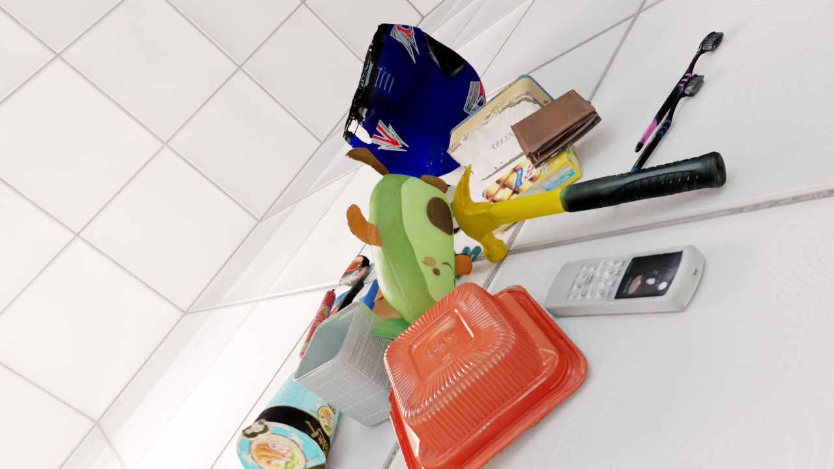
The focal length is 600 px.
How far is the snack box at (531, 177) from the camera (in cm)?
78.5
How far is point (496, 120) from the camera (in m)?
0.89
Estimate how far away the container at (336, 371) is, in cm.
68.4
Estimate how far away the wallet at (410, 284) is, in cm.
80.5
